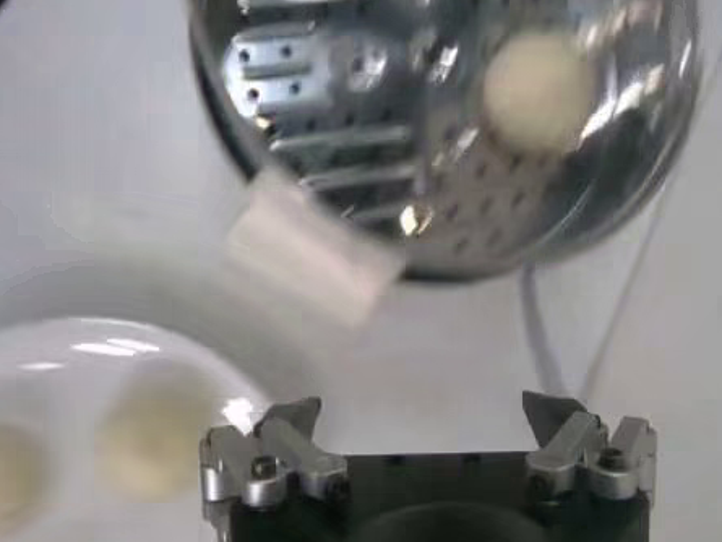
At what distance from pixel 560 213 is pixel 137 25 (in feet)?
1.213

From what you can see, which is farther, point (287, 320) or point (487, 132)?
point (287, 320)

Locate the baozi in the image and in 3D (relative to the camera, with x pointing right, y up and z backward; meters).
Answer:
(539,88), at (0.108, 0.110, -0.318)

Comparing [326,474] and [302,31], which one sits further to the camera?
[302,31]

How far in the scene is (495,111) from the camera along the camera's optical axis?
334mm

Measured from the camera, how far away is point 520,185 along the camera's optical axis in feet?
1.156

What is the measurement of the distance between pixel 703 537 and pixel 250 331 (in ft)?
1.645

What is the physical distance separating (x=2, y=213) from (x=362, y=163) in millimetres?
283

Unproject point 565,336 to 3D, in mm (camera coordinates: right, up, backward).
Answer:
(202, -65, -511)

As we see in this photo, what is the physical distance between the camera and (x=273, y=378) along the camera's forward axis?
0.450 metres

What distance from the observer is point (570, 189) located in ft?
1.164

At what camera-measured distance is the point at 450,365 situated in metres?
0.484

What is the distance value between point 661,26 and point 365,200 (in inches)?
8.37

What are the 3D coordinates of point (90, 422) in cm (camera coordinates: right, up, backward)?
(-20.3, -11.4, -41.5)

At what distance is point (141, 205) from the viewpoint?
444 millimetres

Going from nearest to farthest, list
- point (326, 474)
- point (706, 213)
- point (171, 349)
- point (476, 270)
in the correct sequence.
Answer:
point (326, 474)
point (476, 270)
point (171, 349)
point (706, 213)

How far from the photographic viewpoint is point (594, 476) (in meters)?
0.143

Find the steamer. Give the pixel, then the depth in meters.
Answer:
(375, 163), 0.338 meters

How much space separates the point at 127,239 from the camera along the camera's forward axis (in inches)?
17.30
